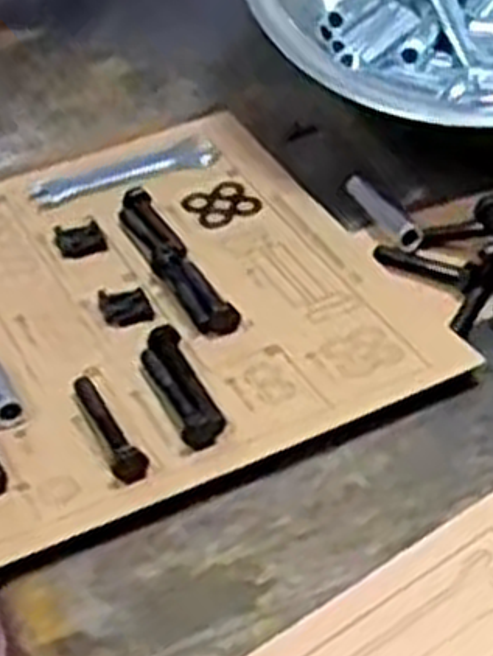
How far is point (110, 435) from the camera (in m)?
0.565
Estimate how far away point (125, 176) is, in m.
0.734
